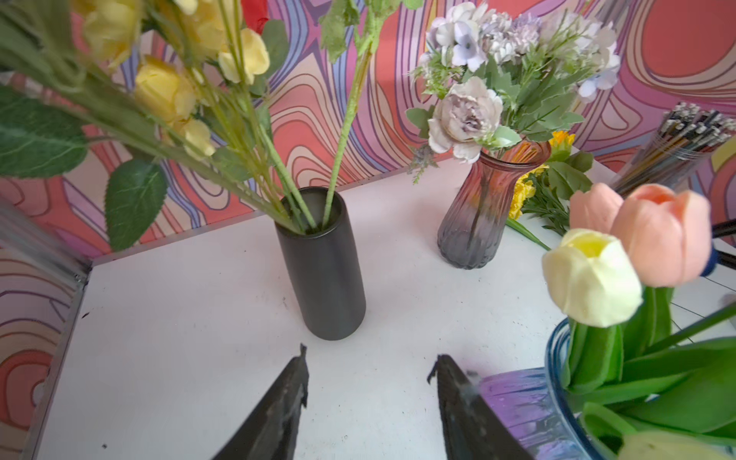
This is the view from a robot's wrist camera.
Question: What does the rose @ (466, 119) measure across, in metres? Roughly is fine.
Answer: about 0.05m

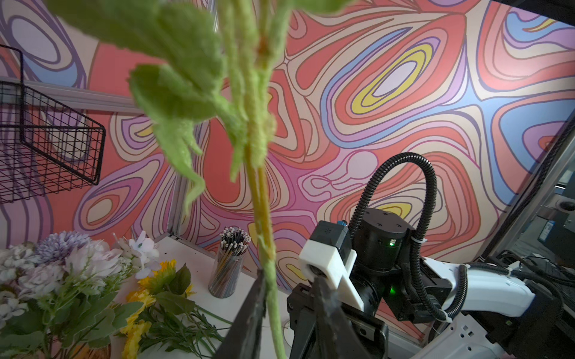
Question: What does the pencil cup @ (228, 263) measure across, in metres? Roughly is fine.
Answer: about 0.08m

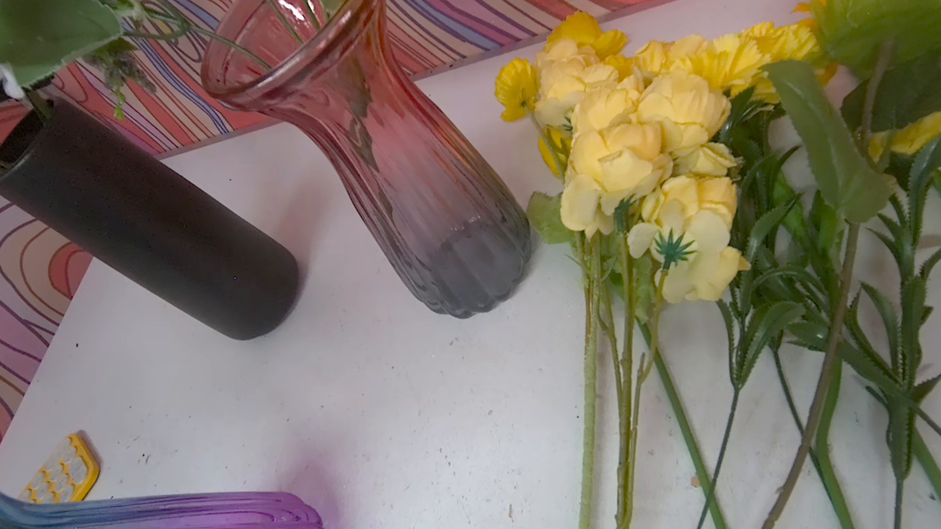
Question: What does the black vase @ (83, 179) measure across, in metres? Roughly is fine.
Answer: about 0.09m

